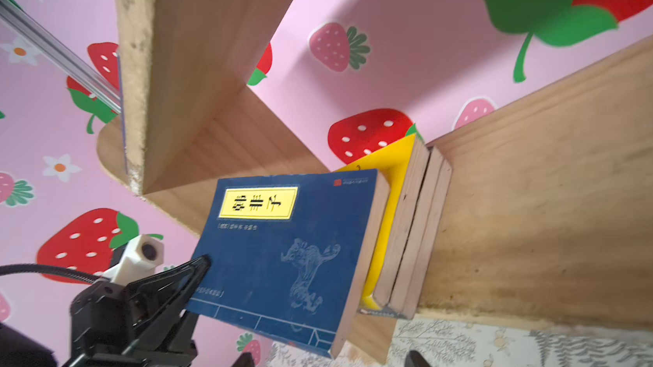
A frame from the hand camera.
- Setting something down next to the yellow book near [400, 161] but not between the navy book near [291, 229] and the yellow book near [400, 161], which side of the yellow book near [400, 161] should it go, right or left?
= right
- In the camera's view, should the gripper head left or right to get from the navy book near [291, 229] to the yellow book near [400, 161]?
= right
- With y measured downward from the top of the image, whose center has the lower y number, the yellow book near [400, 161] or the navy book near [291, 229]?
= the yellow book
